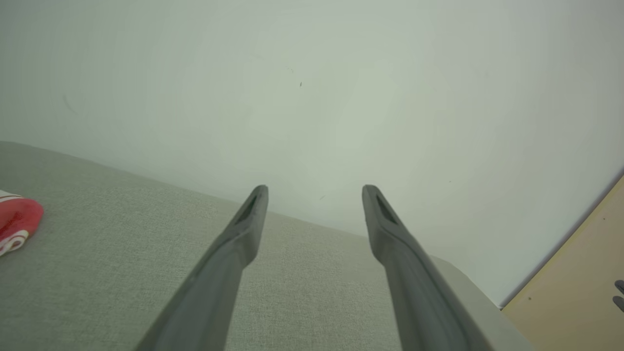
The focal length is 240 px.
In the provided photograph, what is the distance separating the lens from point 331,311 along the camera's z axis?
278 millimetres

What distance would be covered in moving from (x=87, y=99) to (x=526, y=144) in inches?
45.77

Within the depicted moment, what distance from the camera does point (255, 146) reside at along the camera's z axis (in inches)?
21.27

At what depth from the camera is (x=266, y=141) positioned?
0.542 meters

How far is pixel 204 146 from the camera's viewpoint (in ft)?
1.678

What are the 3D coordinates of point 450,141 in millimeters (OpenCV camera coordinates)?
(401, -74, 670)

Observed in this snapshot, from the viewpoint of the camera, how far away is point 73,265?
196 mm

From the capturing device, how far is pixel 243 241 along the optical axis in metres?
0.079

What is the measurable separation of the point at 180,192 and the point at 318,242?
0.789 ft

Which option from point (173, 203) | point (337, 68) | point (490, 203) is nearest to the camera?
point (173, 203)

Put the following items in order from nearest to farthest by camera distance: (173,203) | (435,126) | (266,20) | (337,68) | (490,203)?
(173,203) < (266,20) < (337,68) < (435,126) < (490,203)

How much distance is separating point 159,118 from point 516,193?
1.111 meters

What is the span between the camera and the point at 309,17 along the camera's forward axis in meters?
0.470

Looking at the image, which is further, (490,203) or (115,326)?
(490,203)

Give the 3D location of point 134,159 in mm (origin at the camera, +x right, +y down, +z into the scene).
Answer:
(-361, -16, 486)

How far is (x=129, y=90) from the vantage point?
440 millimetres

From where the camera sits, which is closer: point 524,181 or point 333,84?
point 333,84

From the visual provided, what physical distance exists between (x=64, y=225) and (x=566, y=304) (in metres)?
1.326

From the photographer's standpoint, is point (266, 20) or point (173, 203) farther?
point (266, 20)

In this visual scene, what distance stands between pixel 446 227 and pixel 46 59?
108.2cm

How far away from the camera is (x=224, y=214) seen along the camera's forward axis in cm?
36.6

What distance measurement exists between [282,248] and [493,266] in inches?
41.44

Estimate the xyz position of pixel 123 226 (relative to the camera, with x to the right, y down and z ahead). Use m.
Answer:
(-0.204, 0.066, 0.256)
